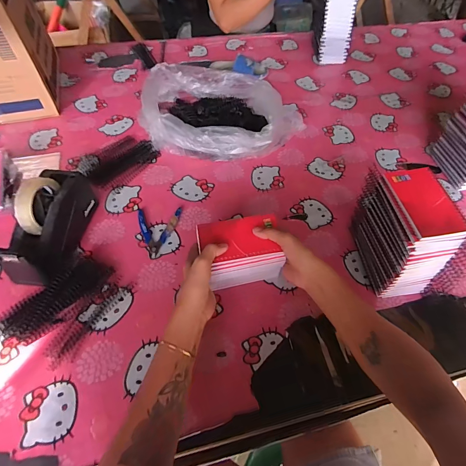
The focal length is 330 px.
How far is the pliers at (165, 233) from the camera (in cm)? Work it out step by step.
Opposite edges: (181, 207), (152, 257)
Real size parallel to the image plane ≈ 11.5 cm
Size in pixels = √((181 − 152)² + (257 − 207)²) = 58 px
Distance from the camera = focal length × real size / size in pixels = 330 × 11.5 / 58 = 65.4 cm
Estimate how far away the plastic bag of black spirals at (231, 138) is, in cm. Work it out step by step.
Opposite edges: (141, 102), (304, 127)
Real size parallel to the image plane ≈ 41.4 cm
Size in pixels = √((304 − 141)² + (127 − 102)²) = 165 px
Distance from the camera = focal length × real size / size in pixels = 330 × 41.4 / 165 = 82.8 cm
